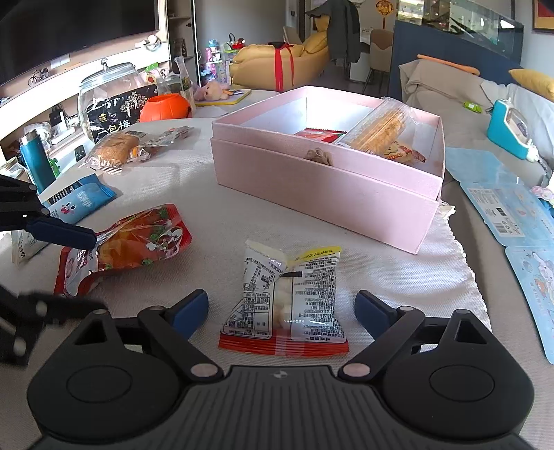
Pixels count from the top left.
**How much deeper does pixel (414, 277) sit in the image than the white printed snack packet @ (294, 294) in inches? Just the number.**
0.9

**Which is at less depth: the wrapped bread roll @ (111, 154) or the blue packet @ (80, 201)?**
blue packet

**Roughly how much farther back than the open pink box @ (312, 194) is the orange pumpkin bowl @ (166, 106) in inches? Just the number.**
14.5

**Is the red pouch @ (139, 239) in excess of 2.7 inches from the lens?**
Yes.

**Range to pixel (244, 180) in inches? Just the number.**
9.0

